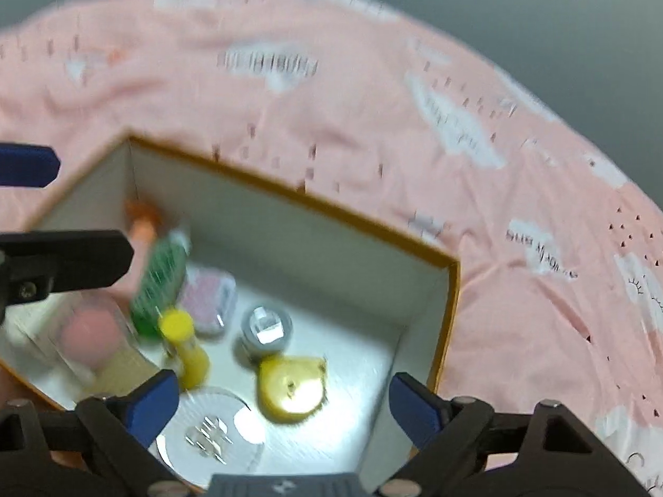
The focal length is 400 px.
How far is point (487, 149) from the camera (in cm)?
64.1
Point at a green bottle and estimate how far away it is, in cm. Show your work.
Position in the image: (164, 274)
Opposite edges: (143, 275), (180, 289)
Span in the image = √((180 - 143)² + (289 - 275)²) = 40 px
True span ≈ 3.3 cm
Distance from the camera = focal length · true span / span in the image = 400 · 3.3 / 40 = 33.0 cm
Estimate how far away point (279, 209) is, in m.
0.318
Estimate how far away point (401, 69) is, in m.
0.594
